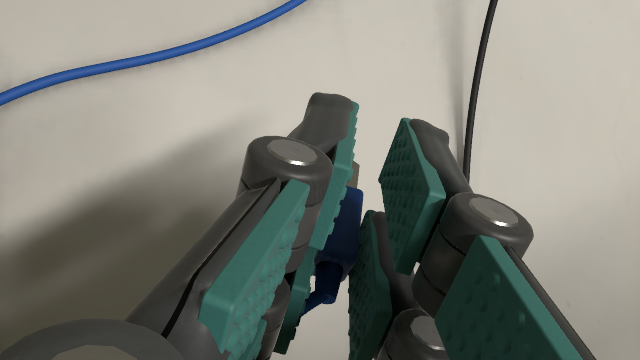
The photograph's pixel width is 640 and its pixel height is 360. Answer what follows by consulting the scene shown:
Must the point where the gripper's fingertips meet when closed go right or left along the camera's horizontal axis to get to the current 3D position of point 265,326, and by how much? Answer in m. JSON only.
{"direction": "left", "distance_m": 0.019}

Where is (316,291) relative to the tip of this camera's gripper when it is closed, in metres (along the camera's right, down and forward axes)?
(-0.009, 0.021, 0.007)

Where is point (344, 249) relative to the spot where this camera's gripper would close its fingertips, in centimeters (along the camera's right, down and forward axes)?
(-0.1, 1.0, 1.2)

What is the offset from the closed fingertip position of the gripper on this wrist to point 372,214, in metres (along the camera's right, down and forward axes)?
(0.007, 0.001, 0.015)

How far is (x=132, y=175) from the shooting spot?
0.664ft

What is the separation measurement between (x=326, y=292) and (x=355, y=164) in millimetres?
49

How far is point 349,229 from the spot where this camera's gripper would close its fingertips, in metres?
0.018

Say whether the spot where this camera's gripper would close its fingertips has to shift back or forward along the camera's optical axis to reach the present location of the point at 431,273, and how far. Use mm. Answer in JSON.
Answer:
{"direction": "back", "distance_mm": 37}

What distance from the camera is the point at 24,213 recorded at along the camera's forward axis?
7.25 inches

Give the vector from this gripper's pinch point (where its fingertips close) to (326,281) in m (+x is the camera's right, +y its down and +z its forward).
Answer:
(-0.007, 0.019, 0.009)

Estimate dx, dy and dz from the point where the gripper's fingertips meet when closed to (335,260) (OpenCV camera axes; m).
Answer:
(-0.004, 0.014, 0.012)

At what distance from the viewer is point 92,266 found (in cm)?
19.4

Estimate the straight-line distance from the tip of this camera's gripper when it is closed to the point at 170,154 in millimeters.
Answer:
111

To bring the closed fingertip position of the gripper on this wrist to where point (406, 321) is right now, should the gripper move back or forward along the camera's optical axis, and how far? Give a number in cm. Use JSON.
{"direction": "back", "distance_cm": 2.5}

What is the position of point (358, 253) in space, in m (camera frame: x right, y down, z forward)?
(0.011, 0.021, 0.141)

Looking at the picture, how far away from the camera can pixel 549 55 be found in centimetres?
32.6

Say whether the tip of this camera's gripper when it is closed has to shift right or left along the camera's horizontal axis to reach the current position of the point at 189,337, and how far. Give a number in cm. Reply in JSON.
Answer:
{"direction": "left", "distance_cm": 2.2}

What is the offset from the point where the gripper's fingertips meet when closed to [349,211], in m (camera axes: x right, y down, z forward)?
(0.001, 0.000, 0.021)
